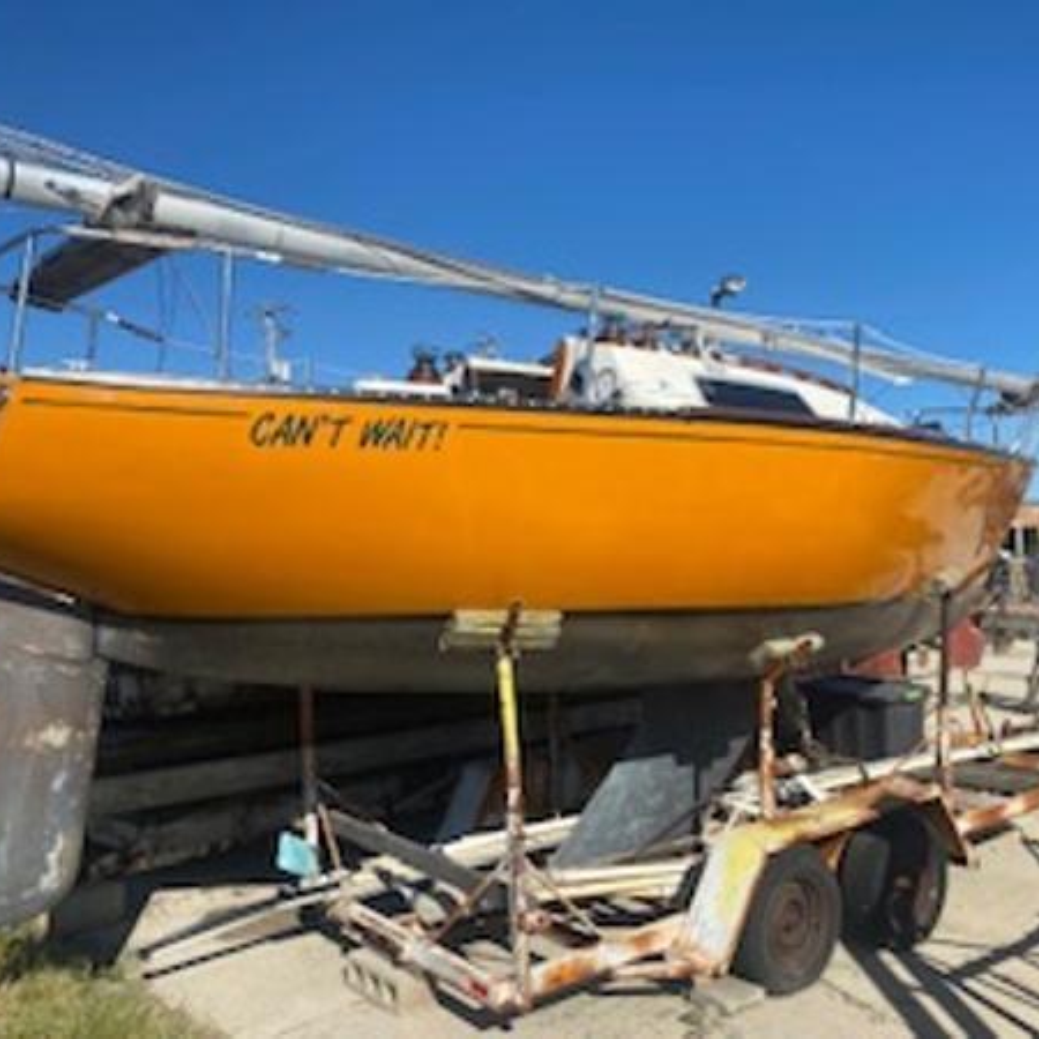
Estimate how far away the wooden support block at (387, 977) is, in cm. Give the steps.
Edge pixels: (342, 959), (431, 1005)
Real size ≈ 33.6 cm
Apparent size = √((431 - 342)² + (1005 - 959)²) = 100 px
Focal length ≈ 1130 px
Depth = focal length · real size / apparent size = 1130 · 33.6 / 100 = 379.7 cm
